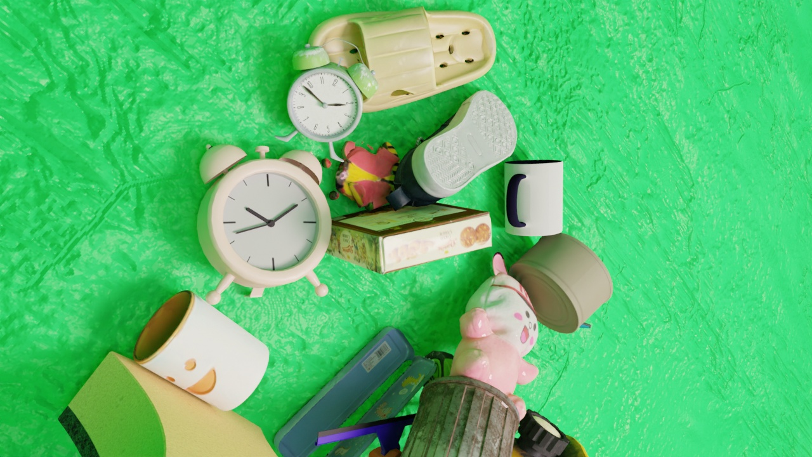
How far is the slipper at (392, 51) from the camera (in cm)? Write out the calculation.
Edge pixels: (332, 61), (489, 22)
Physical size parallel to the image plane ≈ 19.0 cm
Size in pixels = √((489 - 332)² + (61 - 22)²) = 162 px
Focal length ≈ 580 px
Distance = focal length × physical size / size in pixels = 580 × 19.0 / 162 = 68.0 cm
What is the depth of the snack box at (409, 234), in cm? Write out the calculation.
Edge pixels: (327, 252), (490, 216)
Physical size parallel to the image plane ≈ 18.9 cm
Size in pixels = √((490 - 327)² + (252 - 216)²) = 167 px
Distance = focal length × physical size / size in pixels = 580 × 18.9 / 167 = 65.6 cm
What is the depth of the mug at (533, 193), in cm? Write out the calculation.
Edge pixels: (533, 160), (533, 236)
Physical size parallel to the image plane ≈ 10.4 cm
Size in pixels = 236 - 160 = 76 px
Distance = focal length × physical size / size in pixels = 580 × 10.4 / 76 = 79.4 cm
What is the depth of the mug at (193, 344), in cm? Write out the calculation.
Edge pixels: (150, 319), (254, 390)
Physical size parallel to the image plane ≈ 12.8 cm
Size in pixels = √((254 - 150)² + (390 - 319)²) = 126 px
Distance = focal length × physical size / size in pixels = 580 × 12.8 / 126 = 58.9 cm
